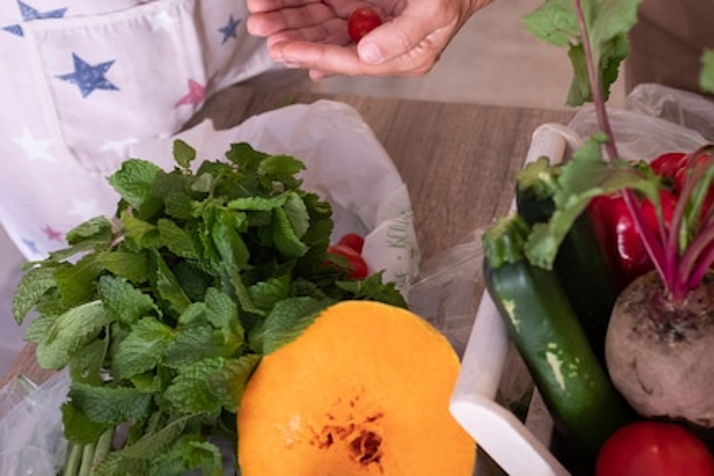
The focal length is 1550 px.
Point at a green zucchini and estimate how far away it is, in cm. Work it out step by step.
Position in the image: (551, 344)
Endpoints: (493, 227), (600, 445)
Span in the image = sqrt((600 - 493)^2 + (445 - 227)^2) = 243 px
Physical span: about 16.3 cm
Depth = focal length * physical span / span in the image = 1550 * 16.3 / 243 = 104.0 cm
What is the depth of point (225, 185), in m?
1.244
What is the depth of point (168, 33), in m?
1.580
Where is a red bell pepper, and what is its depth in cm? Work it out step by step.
Position in the image: (625, 233)
Endpoints: (618, 289), (621, 194)
Span in the image = sqrt((621 - 618)^2 + (289 - 194)^2) = 95 px
Physical span: about 6.8 cm
Depth = focal length * physical span / span in the image = 1550 * 6.8 / 95 = 110.9 cm
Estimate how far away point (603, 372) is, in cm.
106.3
